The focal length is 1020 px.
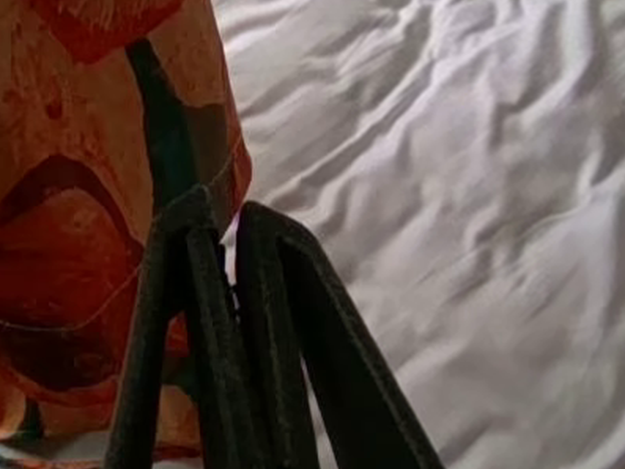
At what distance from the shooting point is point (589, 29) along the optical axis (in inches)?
27.80

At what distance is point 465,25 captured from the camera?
71.5 centimetres

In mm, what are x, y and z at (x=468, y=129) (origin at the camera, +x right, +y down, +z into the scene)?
(97, -67, 681)

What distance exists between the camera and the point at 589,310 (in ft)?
2.055

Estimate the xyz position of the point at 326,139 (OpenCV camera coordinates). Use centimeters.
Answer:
(0.6, -6.3, 68.6)

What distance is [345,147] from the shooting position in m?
0.683

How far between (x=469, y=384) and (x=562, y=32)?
9.90 inches

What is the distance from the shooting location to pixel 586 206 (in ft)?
2.145

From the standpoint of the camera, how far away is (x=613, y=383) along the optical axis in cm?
60.8

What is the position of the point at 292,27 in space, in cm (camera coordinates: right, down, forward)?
(-1.7, -14.5, 72.0)

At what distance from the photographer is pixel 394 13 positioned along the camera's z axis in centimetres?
72.4

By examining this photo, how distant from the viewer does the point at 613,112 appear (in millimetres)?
680

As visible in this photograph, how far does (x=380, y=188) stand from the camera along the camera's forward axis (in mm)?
668

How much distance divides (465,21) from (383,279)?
197 millimetres
